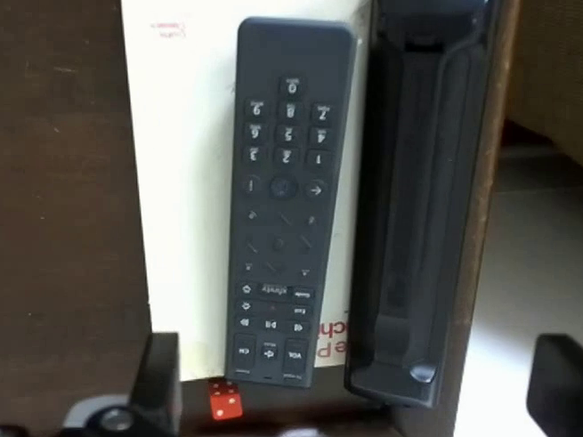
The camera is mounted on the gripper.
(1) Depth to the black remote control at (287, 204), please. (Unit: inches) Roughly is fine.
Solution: 11 in
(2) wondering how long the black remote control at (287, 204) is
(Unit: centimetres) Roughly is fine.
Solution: 17 cm
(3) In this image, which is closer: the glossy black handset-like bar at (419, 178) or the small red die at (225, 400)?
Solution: The glossy black handset-like bar
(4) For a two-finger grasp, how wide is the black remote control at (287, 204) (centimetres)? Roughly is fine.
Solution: 4 cm
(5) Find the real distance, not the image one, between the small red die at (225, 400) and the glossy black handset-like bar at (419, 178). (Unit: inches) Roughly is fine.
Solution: 6 in
